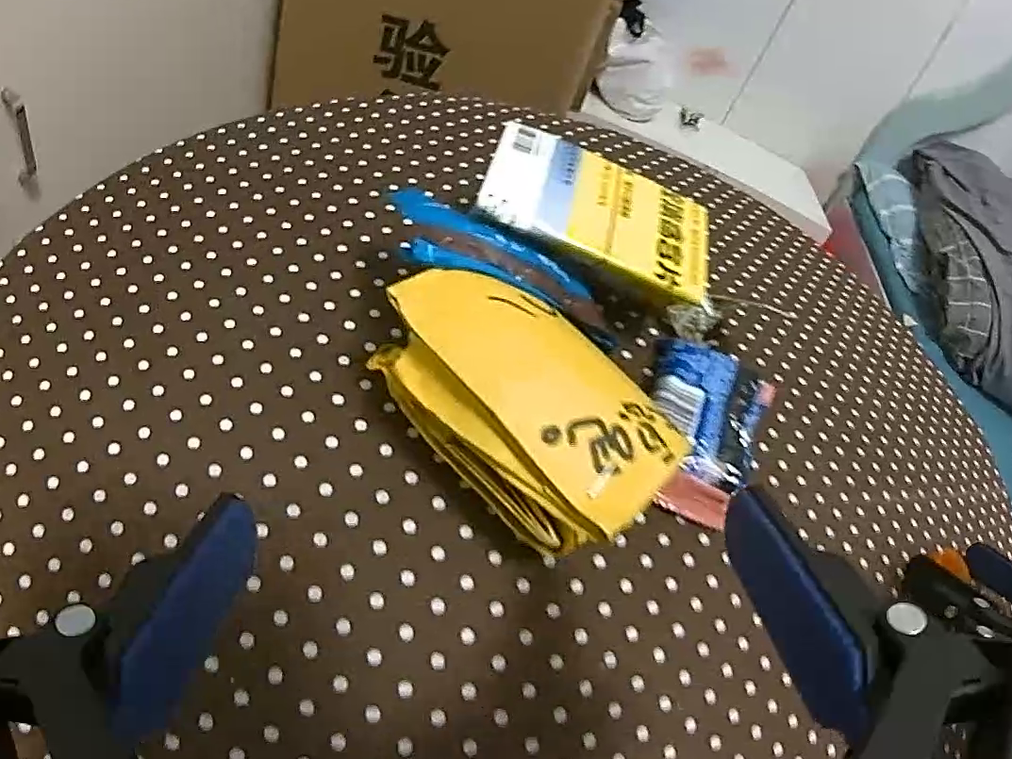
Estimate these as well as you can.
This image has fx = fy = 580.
<question>If the blue snack wrapper near 710,402 were nudged slightly rightward in the image, would it get farther sideways from the blue-brown wrapper near 484,260?</question>
<answer>yes</answer>
<question>Rejecting the object shown lower in the frame, which of the blue snack wrapper near 710,402 or the blue-brown wrapper near 484,260 would be chosen?</question>
<answer>the blue-brown wrapper</answer>
<question>If the image were displayed upside down on a monitor, which of the blue snack wrapper near 710,402 or the blue-brown wrapper near 484,260 would a viewer see further up the screen?</question>
<answer>the blue snack wrapper</answer>
<question>In image pixel coordinates, with x growing rightward, does the blue snack wrapper near 710,402 have a larger x value than the blue-brown wrapper near 484,260?</question>
<answer>yes</answer>
